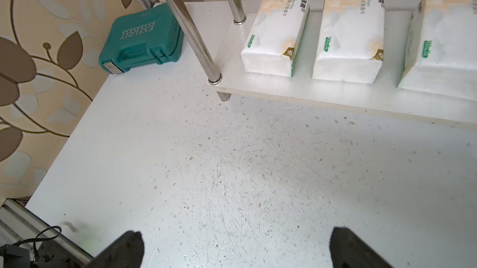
Input: Along the line the hand is pointing, how far ahead of the fingertips does the white tissue box at (349, 58) lie? I need it in cm. No need to be exact.
Output: Approx. 23cm.
Input: which way to nudge the arm for the white tissue pack at (456, 50), left or right
Output: Right.
Input: Give the lateral move that would center the gripper on the white tissue box at (349, 58). I need it in cm. No need to be exact.
Output: Right: 17cm.
Input: Distance from the jaw tips to the white tissue pack at (456, 50) along the approach axis? I need it in cm. No need to be exact.
Output: Approx. 19cm.
